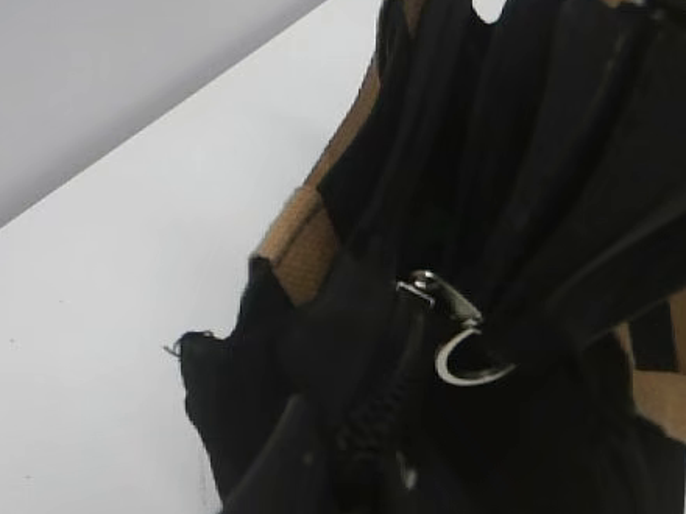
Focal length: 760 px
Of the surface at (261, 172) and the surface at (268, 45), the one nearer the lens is the surface at (261, 172).
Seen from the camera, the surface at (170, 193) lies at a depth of 0.495 meters.
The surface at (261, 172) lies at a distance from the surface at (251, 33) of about 0.166 meters.
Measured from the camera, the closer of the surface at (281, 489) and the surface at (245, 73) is the surface at (281, 489).
